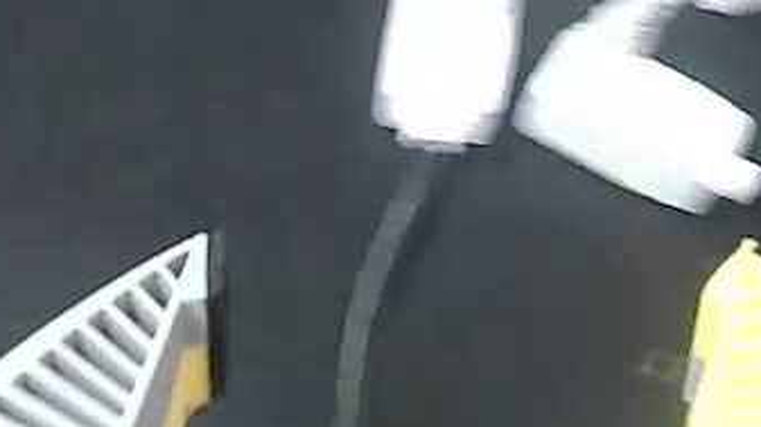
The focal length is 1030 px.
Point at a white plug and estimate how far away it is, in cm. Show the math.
Position in the image: (457, 1)
Edge pixels: (389, 3), (521, 23)
Size in the image = √((521 − 389)² + (23 − 3)²) = 134 px
Actual size ≈ 3.7 cm
Depth = focal length × actual size ÷ size in the image = 1030 × 3.7 ÷ 134 = 28.4 cm
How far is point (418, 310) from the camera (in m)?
0.246
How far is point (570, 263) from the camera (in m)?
0.256
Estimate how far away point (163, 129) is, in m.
0.271
